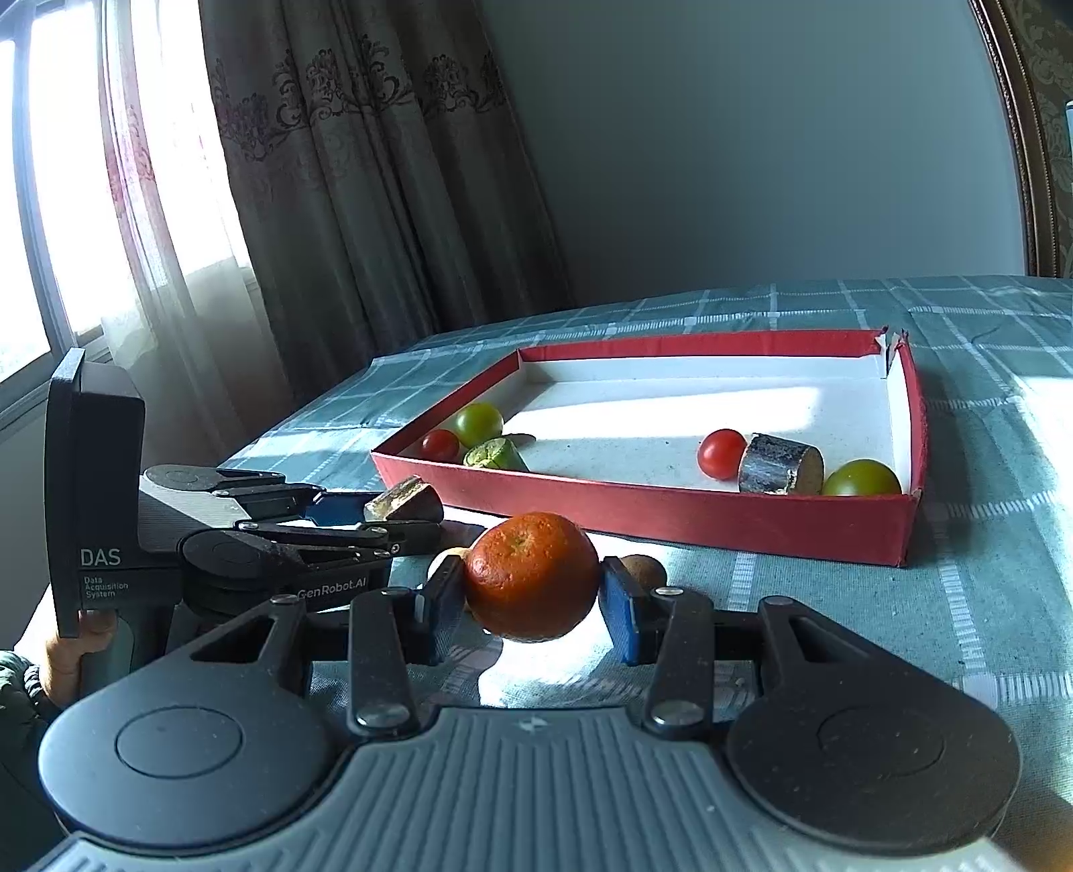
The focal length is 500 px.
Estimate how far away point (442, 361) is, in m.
0.65
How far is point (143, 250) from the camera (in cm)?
69.5
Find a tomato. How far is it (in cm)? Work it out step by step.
Position in the image: (721, 452)
Edges: (712, 478), (728, 429)
Apparent size = sqrt((728 - 712)^2 + (478 - 429)^2) = 52 px
True size: about 2.6 cm
Distance = focal length * true size / apparent size = 500 * 2.6 / 52 = 25.0 cm
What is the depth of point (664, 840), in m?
0.04
